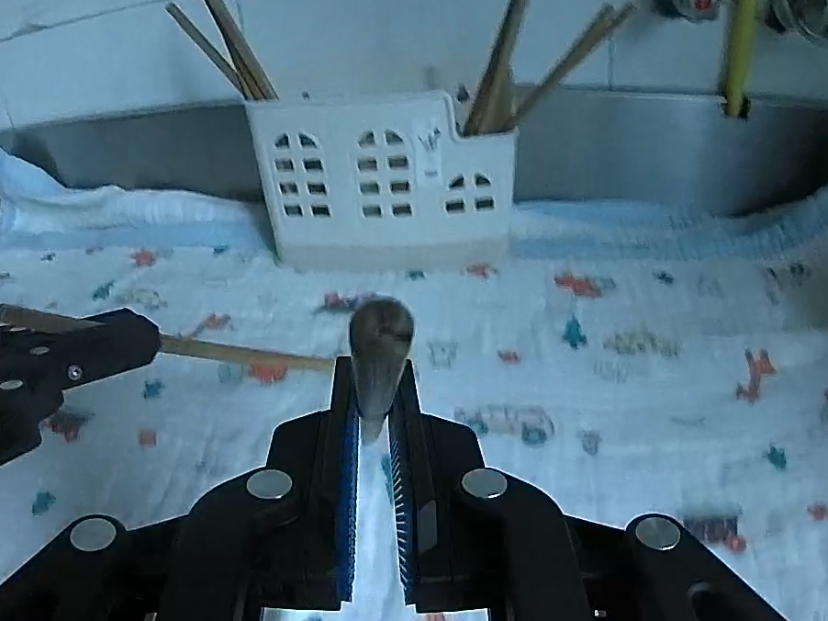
The camera depth at the white utensil holder is 40 cm.
The white utensil holder has a width of 19 cm.
